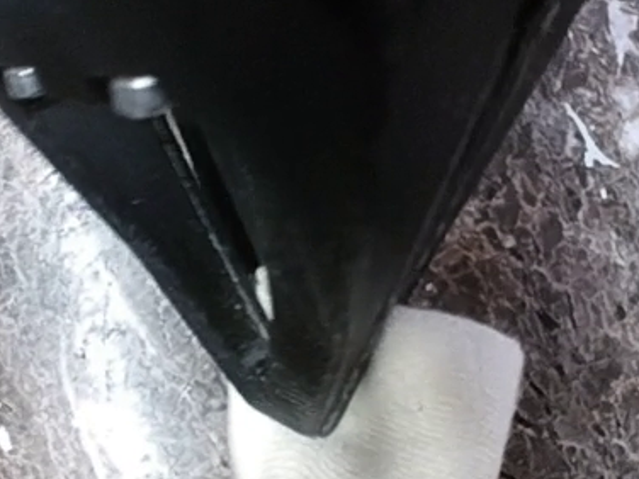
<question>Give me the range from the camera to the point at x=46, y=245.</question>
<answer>Along the camera's viewing axis, the point at x=46, y=245 is 0.095 m out.</answer>
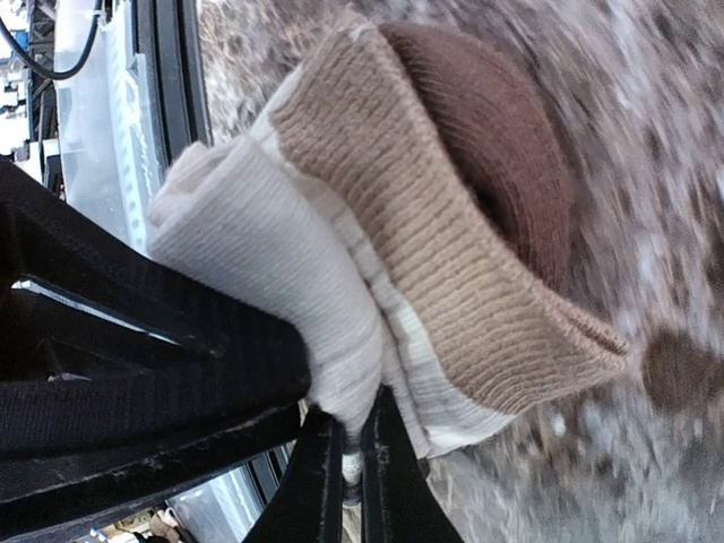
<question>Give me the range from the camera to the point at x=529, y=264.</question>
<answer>Along the camera's viewing axis, the point at x=529, y=264 is 0.059 m out.</answer>
